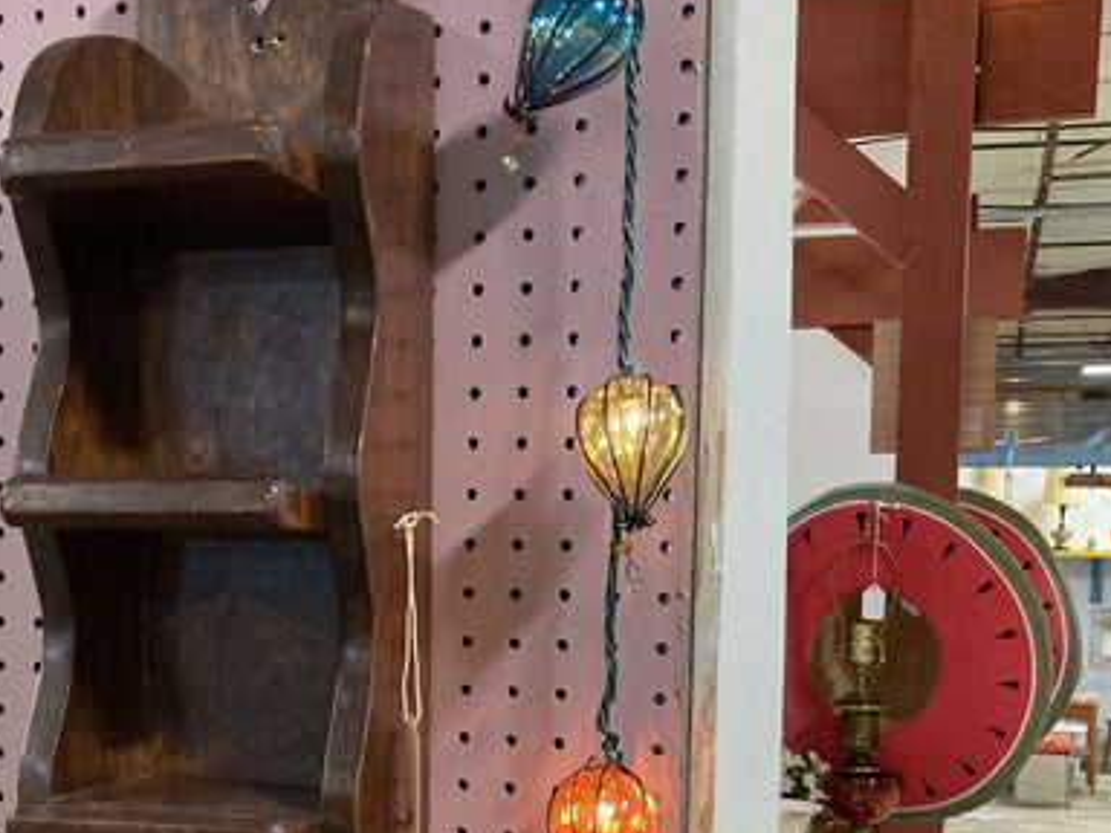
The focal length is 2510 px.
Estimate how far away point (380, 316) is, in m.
1.32
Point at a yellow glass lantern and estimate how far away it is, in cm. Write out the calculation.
Pixel: (632, 443)
Edge pixels: (626, 533), (632, 377)
Span in pixels = √((632 − 626)² + (533 − 377)²) = 156 px
True span ≈ 8.1 cm
Depth = focal length × true span ÷ span in pixels = 2510 × 8.1 ÷ 156 = 130.3 cm
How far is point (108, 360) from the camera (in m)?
1.41
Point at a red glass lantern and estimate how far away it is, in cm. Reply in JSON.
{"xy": [600, 831], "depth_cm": 132.3}
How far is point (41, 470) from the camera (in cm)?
134.3
